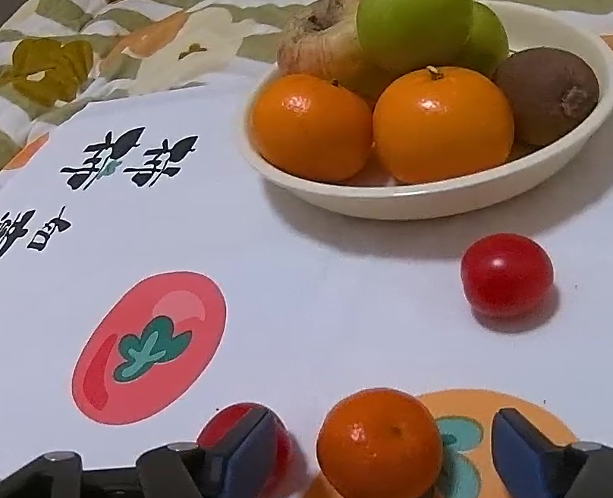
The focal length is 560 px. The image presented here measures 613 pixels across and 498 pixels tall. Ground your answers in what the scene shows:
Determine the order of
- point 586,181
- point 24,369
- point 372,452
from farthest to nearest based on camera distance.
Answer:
point 24,369, point 586,181, point 372,452

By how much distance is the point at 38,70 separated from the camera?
114.4 centimetres

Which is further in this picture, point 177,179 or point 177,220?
point 177,179

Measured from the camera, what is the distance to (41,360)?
0.268 m

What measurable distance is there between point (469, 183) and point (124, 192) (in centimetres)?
23.6

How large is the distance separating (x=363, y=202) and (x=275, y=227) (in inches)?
2.56

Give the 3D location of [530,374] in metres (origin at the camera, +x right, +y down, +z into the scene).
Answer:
(0.077, 0.043, 0.180)

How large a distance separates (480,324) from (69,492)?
0.530ft

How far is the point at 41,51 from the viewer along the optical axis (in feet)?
3.845

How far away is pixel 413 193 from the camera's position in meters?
0.212

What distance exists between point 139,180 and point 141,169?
14 millimetres

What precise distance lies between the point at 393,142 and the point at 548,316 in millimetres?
96

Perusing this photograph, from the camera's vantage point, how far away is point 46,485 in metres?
0.083

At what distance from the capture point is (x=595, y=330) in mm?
183

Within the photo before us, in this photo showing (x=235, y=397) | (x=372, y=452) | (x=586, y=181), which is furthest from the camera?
(x=586, y=181)

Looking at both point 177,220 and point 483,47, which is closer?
point 483,47

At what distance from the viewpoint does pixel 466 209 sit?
22.6 cm

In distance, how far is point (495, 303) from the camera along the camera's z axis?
0.623ft

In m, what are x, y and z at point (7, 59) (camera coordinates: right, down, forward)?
(-0.731, -0.461, 1.178)

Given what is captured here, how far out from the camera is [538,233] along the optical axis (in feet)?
0.733

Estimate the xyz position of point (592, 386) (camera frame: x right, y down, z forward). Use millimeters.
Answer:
(96, 46, 169)

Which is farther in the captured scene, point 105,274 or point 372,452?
point 105,274

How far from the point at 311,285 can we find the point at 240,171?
0.110m
